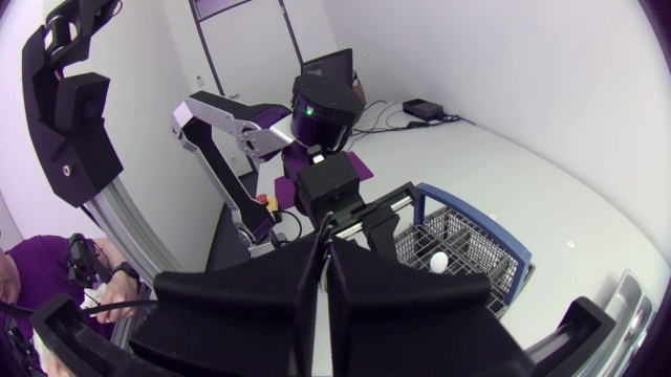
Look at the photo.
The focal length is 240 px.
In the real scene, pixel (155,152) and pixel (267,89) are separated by 1.55 m, point to point.
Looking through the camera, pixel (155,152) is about 1.50 m away.
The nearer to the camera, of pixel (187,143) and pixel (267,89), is pixel (187,143).
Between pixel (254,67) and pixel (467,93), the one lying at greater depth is pixel (254,67).
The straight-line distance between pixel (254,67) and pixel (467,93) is 2.35 m.
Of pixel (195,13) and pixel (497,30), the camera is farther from pixel (195,13).
